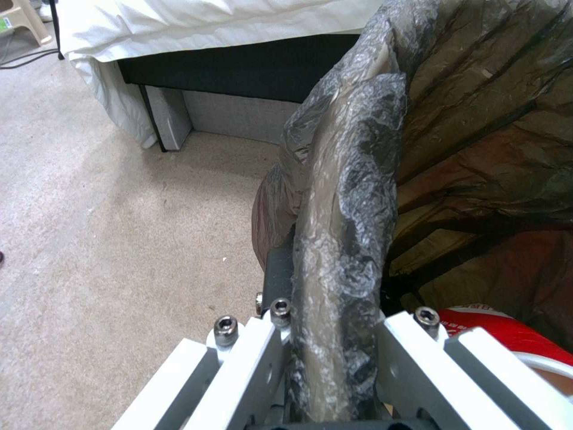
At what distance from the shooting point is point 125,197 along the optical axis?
79.2 centimetres

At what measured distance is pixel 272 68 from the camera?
0.611m

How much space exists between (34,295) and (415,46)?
81.4 cm

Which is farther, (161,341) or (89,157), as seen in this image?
(89,157)

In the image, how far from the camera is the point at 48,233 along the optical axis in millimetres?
734

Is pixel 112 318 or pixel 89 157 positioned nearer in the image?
pixel 112 318

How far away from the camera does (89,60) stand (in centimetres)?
62.3

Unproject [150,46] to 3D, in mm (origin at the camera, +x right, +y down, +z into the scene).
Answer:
(-273, -264, 582)

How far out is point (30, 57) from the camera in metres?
1.357

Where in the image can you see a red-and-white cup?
(502,325)

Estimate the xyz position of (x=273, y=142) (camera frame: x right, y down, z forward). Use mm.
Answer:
(-34, -176, 881)

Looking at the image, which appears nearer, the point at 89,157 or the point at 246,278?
the point at 246,278

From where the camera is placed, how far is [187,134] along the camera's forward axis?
0.922m

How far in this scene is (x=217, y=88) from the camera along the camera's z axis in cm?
68.7

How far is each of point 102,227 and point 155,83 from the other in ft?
1.008

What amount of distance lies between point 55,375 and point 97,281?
0.526ft

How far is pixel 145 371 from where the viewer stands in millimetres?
534

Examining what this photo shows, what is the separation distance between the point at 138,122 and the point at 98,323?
436 mm
